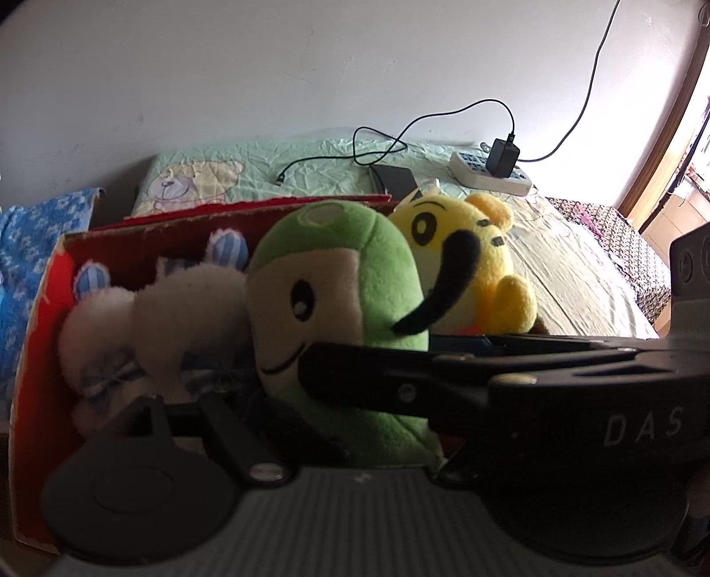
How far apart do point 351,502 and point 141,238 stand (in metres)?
0.197

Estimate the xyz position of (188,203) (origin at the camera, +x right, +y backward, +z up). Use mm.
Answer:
(-235, -385, 124)

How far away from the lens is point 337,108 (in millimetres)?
533

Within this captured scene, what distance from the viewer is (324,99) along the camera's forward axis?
20.17 inches

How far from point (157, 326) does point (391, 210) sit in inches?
6.60

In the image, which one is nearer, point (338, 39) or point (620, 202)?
point (338, 39)

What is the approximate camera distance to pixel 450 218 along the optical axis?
6.94 inches

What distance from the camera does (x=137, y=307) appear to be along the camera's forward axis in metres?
0.134

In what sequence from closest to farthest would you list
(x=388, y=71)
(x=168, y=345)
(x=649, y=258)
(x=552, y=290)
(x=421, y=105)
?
(x=168, y=345) < (x=552, y=290) < (x=388, y=71) < (x=421, y=105) < (x=649, y=258)

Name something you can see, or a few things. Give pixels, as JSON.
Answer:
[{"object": "red box", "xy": [40, 311]}]

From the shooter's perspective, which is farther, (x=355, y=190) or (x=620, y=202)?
(x=620, y=202)

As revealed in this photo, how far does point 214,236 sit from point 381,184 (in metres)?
0.348

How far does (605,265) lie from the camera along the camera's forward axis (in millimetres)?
502

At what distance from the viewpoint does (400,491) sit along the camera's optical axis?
0.056 meters

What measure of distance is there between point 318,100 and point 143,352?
21.13 inches

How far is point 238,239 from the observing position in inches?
7.54

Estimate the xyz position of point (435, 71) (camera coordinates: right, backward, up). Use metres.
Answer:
(0.134, -0.520, 0.435)

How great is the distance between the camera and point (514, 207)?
0.551 metres
